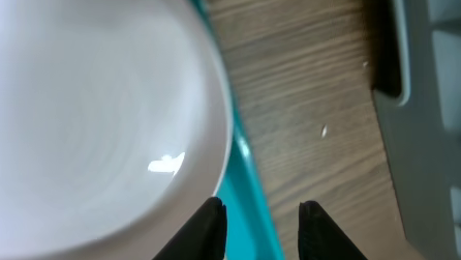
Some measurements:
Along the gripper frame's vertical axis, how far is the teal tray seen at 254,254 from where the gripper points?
Down 11.6 centimetres.
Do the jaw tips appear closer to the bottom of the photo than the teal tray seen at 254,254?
No.
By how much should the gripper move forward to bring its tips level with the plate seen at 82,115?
6.3 centimetres.
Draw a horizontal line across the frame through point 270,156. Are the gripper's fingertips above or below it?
Below.
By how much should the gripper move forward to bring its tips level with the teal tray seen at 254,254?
7.9 centimetres.
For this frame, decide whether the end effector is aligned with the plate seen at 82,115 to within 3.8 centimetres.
no
